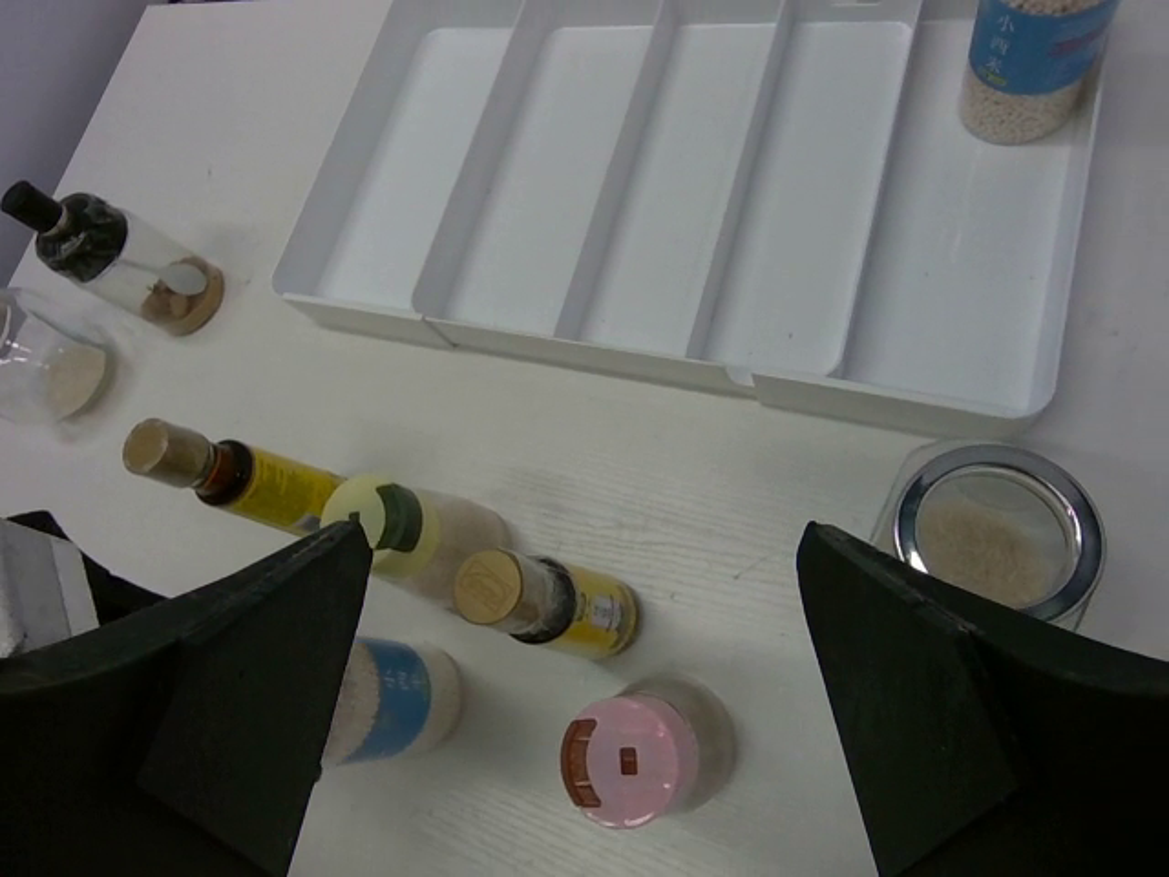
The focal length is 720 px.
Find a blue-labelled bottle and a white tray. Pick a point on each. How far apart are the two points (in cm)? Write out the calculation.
Blue-labelled bottle: pixel (1032, 63), depth ~ 34.8 cm
White tray: pixel (550, 337), depth ~ 41.8 cm
Offset across the image ~ 26.9 cm
Depth offset = 41.8 - 34.8 = 7.0 cm
Total distance = sqrt(offset across the image**2 + depth offset**2) = sqrt(26.9**2 + 7.0**2) = 27.8 cm
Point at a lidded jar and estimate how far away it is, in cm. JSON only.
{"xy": [996, 530], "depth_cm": 34.1}
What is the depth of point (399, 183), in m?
0.540
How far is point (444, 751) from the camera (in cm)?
39.8
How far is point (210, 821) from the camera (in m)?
0.090
